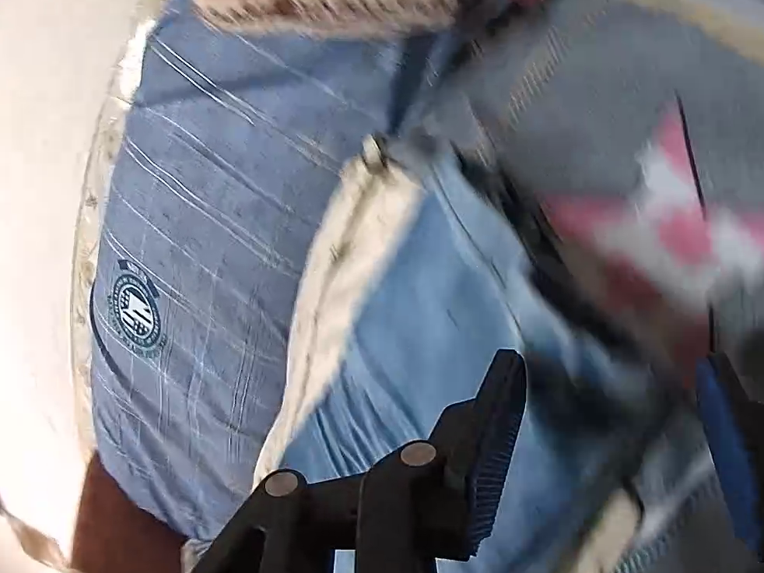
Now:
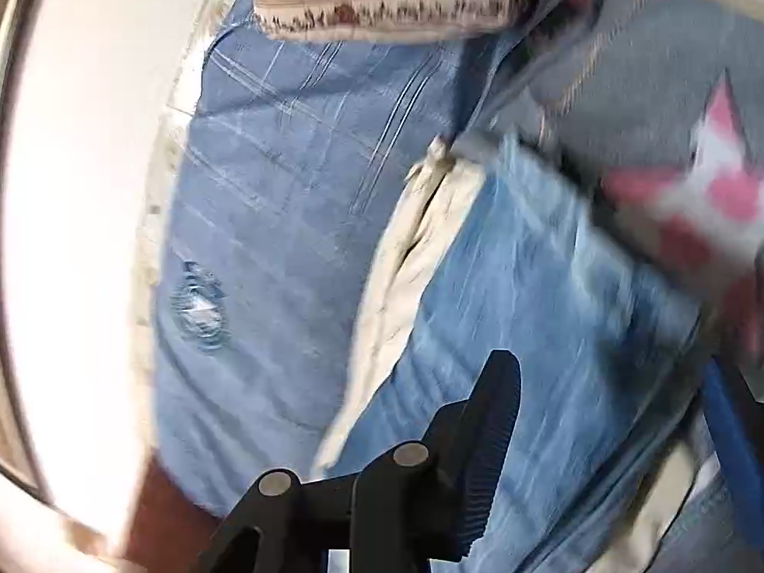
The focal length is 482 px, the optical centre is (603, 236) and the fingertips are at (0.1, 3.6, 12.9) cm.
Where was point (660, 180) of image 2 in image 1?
[606, 214]
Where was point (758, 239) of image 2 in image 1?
[709, 287]
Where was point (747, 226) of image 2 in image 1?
[698, 272]
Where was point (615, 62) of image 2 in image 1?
[562, 77]
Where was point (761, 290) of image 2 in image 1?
[714, 340]
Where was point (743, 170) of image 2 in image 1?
[695, 208]
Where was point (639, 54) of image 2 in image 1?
[588, 70]
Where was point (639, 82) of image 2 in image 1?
[587, 101]
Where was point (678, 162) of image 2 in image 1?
[626, 195]
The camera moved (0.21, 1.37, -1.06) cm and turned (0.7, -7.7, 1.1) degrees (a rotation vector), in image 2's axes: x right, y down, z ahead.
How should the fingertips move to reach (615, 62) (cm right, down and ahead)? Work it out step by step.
In image 1: (562, 77)
Lens distortion: small
Without the rotation = (562, 77) rotated by (-0.7, 7.7, -1.1) degrees = (624, 84)
Shift in y = 84 - 62 = 22 px
Pixels from centre = 84 - 236 = -152 px
Depth = (focal length * move down - pixels from centre * move ahead) / shift = (482 * 1.37 - (-152) * (-1.06)) / 22 = (660.34 - 161.12) / 22 = 499.22 / 22 = 22.7 cm
Right of the camera ~ 0.6 cm
Down from the camera ~ -8.6 cm
Offset = (right, down, depth) - fingertips = (0.6, -8.6, 22.7) - (0.1, 3.6, 12.9) = (0.5, -12.2, 9.8) cm
Between the fingers? no
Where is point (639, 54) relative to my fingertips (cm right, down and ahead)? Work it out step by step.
In image 1: (588, 70)
Lens distortion: too large to triangulate
Depth ~ 22.3 cm
Right of the camera ~ 1.7 cm
Down from the camera ~ -8.8 cm
Offset = (right, down, depth) - fingertips = (1.7, -8.8, 22.3) - (0.1, 3.6, 12.9) = (1.6, -12.4, 9.4) cm
Between the fingers? no
